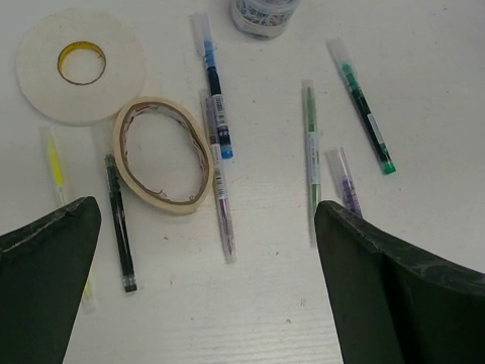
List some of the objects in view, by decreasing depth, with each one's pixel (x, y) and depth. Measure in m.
- green pen: [337, 50]; 0.385 m
- blue pen: [200, 21]; 0.377 m
- green pen: [309, 106]; 0.367 m
- purple pen: [336, 159]; 0.359 m
- white tape roll: [40, 55]; 0.343 m
- masking tape roll: [139, 105]; 0.338 m
- yellow pen: [58, 175]; 0.325 m
- black pen: [129, 284]; 0.311 m

